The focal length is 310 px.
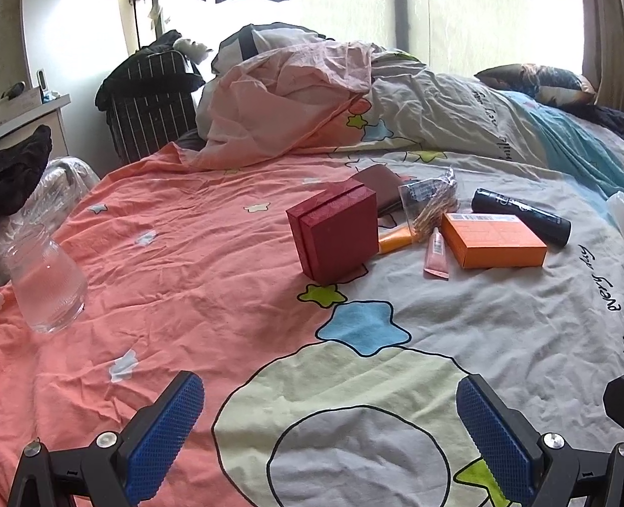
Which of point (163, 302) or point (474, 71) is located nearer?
point (163, 302)

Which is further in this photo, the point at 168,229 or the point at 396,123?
the point at 396,123

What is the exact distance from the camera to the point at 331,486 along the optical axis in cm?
13.3

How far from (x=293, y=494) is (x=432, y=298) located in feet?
0.59

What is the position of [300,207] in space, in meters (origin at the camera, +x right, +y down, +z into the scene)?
(-0.009, -0.037, 0.244)

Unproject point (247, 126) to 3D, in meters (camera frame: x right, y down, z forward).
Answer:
(-0.122, -0.241, 0.538)

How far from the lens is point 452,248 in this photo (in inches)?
11.27

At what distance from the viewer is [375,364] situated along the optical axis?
0.20 metres

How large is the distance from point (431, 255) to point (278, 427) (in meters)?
0.20

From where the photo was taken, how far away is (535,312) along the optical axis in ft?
0.69

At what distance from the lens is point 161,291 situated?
281mm

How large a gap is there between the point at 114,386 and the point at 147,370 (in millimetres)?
35

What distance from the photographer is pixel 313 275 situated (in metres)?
0.27

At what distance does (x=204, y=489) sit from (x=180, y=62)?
101.8cm

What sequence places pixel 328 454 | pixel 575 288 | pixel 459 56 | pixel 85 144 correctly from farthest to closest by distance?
1. pixel 459 56
2. pixel 85 144
3. pixel 575 288
4. pixel 328 454

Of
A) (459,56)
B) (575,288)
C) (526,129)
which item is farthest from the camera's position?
(459,56)

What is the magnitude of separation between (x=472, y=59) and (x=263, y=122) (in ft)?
3.96

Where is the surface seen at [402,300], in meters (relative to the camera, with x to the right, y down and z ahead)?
(0.074, 0.038, 0.242)

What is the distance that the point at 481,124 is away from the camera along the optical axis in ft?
1.64

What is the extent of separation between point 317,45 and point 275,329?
0.59 m

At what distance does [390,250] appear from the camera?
29.8 centimetres

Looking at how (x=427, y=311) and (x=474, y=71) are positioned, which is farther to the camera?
(x=474, y=71)

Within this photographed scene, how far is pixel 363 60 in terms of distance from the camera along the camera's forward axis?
57.7 centimetres
